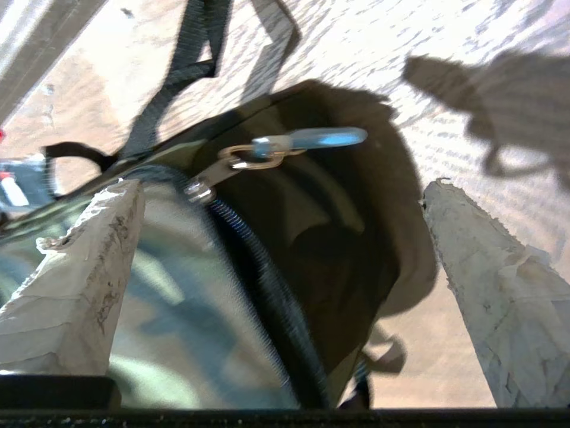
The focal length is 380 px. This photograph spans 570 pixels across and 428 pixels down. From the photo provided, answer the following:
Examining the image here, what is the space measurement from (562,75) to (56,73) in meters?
0.48

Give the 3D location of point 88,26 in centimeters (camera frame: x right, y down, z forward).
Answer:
(-20.4, -19.5, 38.3)

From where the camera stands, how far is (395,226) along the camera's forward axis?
0.32 m

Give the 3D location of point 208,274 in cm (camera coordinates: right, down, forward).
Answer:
(-4.2, 3.3, 20.7)

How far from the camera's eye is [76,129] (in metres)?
0.46

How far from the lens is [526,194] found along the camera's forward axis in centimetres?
27.1

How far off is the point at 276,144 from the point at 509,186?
0.532 feet

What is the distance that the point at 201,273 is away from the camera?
0.21m

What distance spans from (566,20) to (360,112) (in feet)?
0.41

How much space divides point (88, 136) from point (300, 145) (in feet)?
1.07

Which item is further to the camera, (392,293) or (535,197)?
(392,293)

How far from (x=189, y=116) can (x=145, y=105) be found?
2.33 inches

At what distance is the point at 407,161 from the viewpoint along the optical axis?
0.981ft

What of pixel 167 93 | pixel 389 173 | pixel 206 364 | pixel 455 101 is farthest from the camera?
pixel 167 93

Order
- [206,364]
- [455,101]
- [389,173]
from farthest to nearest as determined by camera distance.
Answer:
[389,173] > [455,101] > [206,364]

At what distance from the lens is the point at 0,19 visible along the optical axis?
32.9cm

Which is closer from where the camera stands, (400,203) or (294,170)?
(294,170)

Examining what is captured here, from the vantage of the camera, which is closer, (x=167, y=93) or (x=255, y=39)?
(x=255, y=39)

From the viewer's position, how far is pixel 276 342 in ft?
0.71

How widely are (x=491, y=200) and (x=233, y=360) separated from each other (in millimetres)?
207

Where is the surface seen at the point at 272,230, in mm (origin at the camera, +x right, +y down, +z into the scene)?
(-8, 10, 227)

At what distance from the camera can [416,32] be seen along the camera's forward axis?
0.861 feet

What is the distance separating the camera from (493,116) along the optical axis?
0.26 metres
